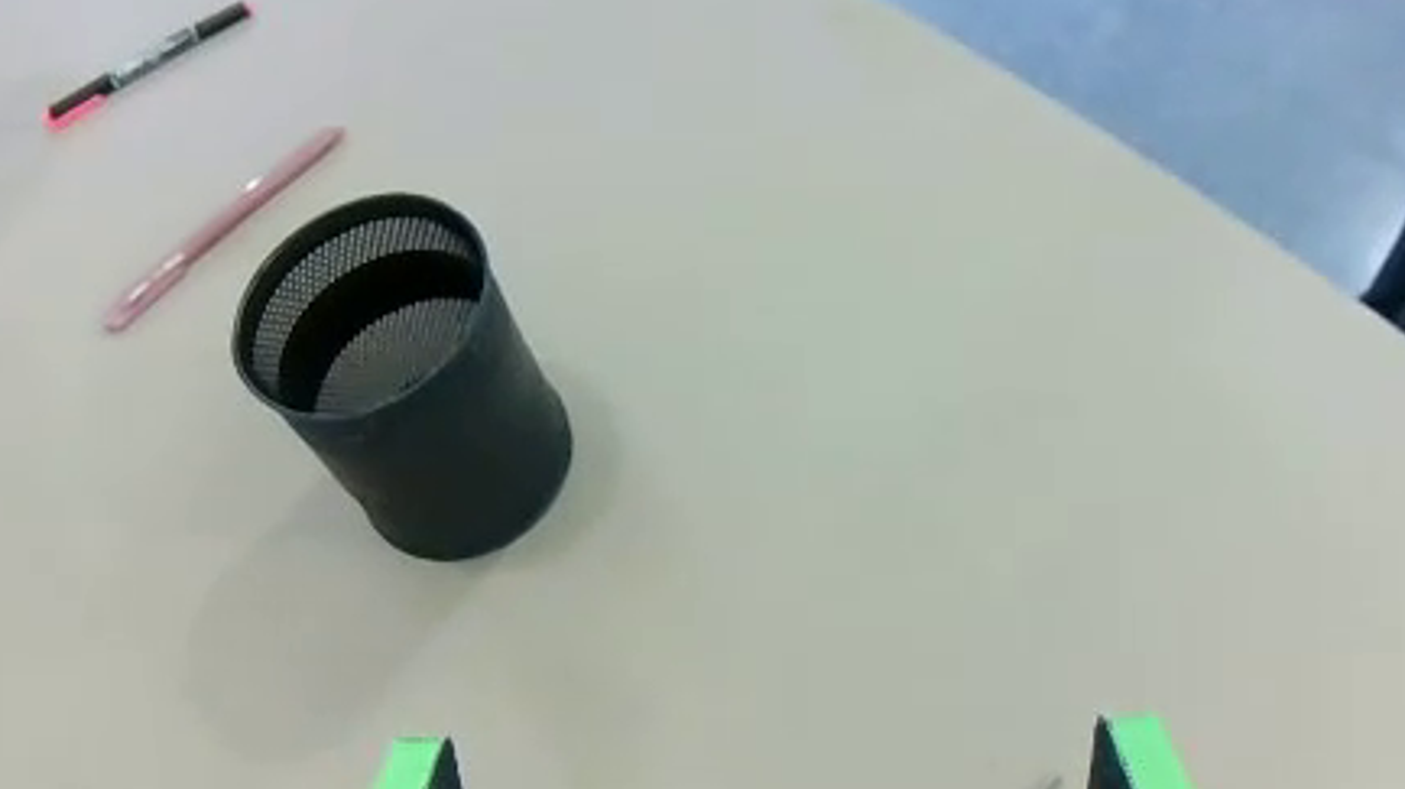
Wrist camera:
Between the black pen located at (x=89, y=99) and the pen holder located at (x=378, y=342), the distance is thirty-three centimetres.
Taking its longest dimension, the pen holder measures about twelve centimetres.
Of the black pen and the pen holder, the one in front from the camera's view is the pen holder.
